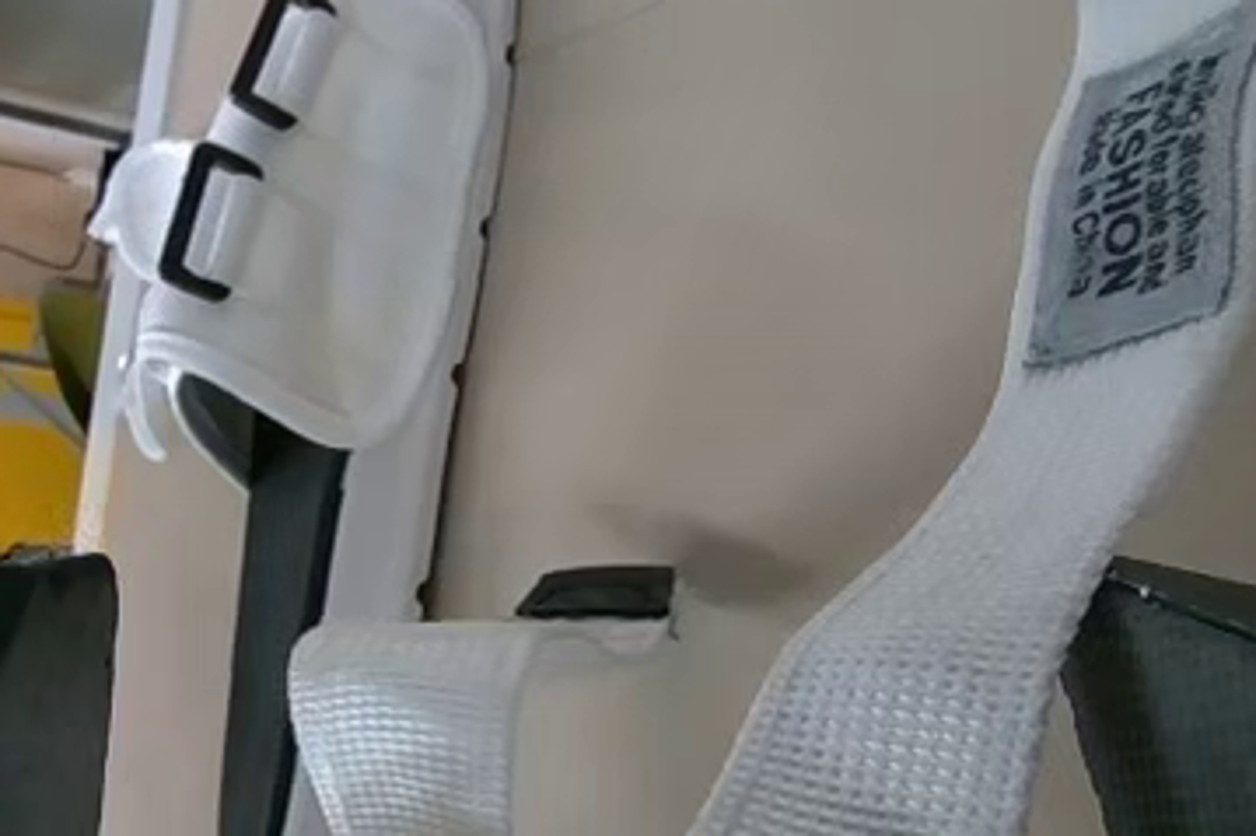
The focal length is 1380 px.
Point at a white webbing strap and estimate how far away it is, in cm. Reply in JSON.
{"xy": [295, 239], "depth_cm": 29.8}
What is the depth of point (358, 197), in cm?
30.3
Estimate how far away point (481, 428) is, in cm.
30.4
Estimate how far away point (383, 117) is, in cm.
30.5
